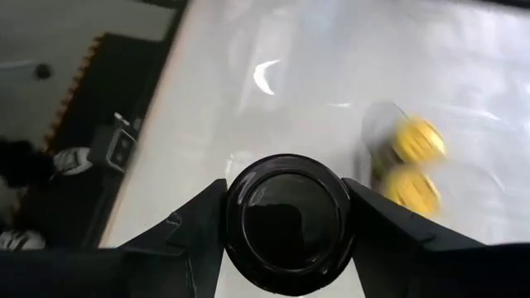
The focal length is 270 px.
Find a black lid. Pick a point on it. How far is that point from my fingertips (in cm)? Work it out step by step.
Where the fingertips would meet: pixel (289, 195), depth: about 10.9 cm
Black lid: pixel (290, 233), depth: about 8.9 cm
Ahead = object depth - fingertip depth = 8.9 - 10.9 = -2.0 cm
Right of the fingertips: about -0.2 cm
Down from the fingertips: about 0.9 cm
Total distance = sqrt(ahead^2 + right^2 + down^2) = sqrt((-2.0)^2 + (-0.2)^2 + 0.9^2) = 2.2 cm
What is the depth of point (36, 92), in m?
1.27
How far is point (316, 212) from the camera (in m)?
0.09
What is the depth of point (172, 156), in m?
0.36
